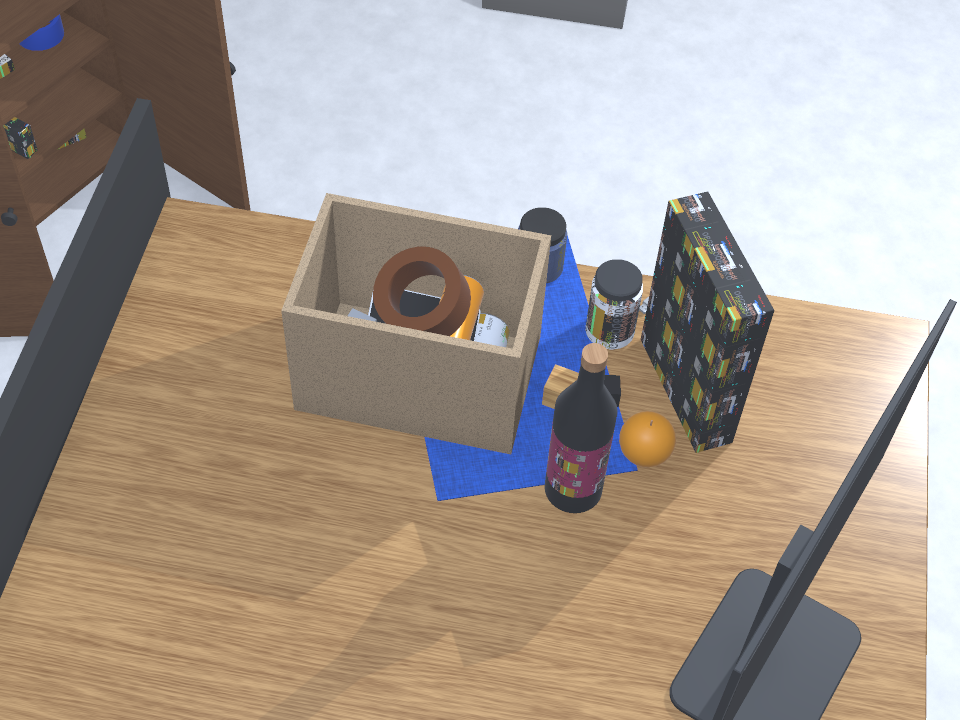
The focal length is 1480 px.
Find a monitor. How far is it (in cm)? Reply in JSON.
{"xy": [813, 626], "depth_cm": 182.3}
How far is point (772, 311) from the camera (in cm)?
175.0
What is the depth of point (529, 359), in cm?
195.3
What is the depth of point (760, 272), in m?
3.04
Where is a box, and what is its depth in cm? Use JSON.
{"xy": [704, 321], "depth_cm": 182.7}
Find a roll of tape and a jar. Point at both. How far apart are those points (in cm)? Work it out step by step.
Roll of tape: pixel (412, 269), depth ≈ 189.2 cm
Jar: pixel (614, 304), depth ≈ 198.3 cm
Offset in the image plane ≈ 27.0 cm
Depth offset = 198.3 - 189.2 = 9.1 cm
Total distance = √(offset in the image plane² + depth offset²) = √(27.0² + 9.1²) = 28.5 cm
